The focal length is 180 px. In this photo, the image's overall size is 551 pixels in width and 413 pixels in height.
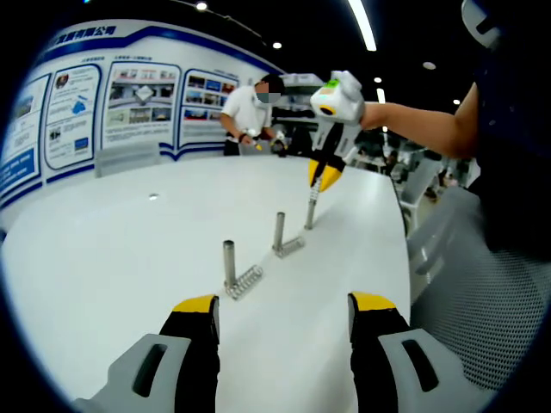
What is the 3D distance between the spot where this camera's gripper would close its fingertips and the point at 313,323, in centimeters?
7.0

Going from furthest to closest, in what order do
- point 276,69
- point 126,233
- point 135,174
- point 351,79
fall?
point 276,69, point 135,174, point 126,233, point 351,79

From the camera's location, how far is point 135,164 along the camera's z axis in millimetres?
755

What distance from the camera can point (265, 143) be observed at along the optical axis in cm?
157.1

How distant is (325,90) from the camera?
226mm

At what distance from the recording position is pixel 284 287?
19.8 centimetres

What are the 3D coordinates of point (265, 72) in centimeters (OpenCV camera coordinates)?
(-26.9, -250.1, 260.1)

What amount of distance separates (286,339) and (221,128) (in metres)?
2.74

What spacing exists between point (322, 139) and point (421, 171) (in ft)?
4.45

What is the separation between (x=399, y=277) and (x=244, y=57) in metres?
3.27

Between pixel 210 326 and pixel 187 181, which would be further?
pixel 187 181

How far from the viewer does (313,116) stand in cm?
217.1

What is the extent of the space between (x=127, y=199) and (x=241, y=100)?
3.955ft

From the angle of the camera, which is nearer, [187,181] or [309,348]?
[309,348]

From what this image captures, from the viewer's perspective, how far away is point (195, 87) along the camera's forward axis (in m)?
1.76

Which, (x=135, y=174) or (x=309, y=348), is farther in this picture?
(x=135, y=174)

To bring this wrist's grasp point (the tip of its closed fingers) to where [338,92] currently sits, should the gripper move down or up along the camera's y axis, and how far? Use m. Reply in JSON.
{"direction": "up", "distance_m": 0.230}

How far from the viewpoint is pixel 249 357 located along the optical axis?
11.3 centimetres

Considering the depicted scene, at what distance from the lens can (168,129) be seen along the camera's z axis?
68.20 inches

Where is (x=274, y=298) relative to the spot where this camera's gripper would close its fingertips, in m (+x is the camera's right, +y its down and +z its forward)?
(-0.010, 0.036, 0.065)

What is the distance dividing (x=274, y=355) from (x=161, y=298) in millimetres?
129

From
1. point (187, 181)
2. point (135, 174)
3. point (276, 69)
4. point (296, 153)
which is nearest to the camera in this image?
point (187, 181)

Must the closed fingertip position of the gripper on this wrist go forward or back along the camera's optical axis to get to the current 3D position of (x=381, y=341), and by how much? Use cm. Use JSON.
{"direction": "back", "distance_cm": 6.4}

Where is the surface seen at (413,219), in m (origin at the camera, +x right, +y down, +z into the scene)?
(0.815, 0.053, 0.903)

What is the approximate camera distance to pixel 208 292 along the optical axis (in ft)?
0.57

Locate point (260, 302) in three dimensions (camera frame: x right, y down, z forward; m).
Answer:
(-0.021, 0.096, 0.174)

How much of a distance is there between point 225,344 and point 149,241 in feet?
0.69
